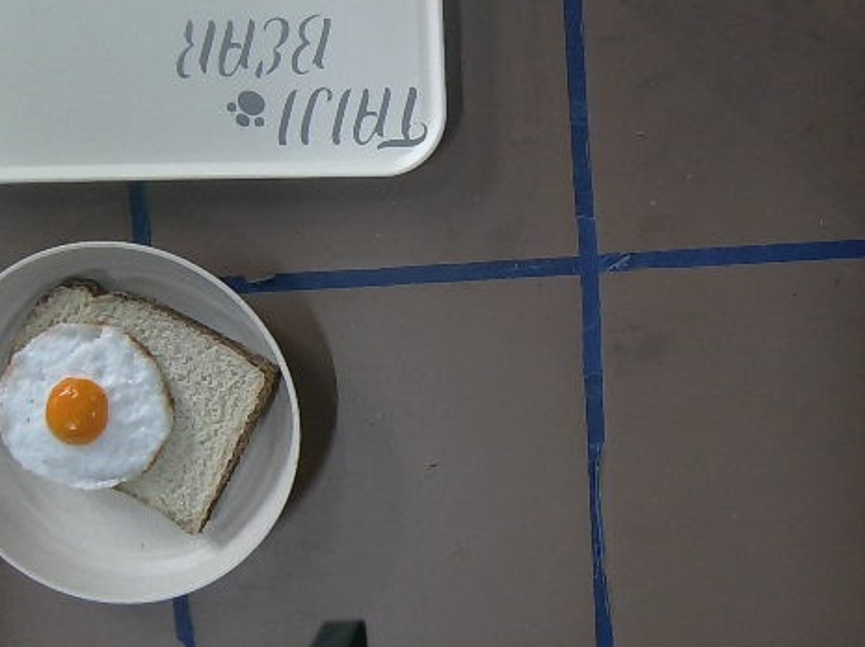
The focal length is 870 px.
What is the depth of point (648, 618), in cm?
50.1
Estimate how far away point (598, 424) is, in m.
0.488
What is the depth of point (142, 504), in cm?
49.1
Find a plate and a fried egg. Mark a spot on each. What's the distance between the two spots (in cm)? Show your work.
Plate: pixel (93, 545), depth ≈ 48.8 cm
Fried egg: pixel (84, 411), depth ≈ 45.1 cm
Difference in the image plane ≈ 8.1 cm
Depth difference = 48.8 - 45.1 = 3.7 cm
Distance = √(difference in the image plane² + depth difference²) = √(8.1² + 3.7²) = 8.9 cm
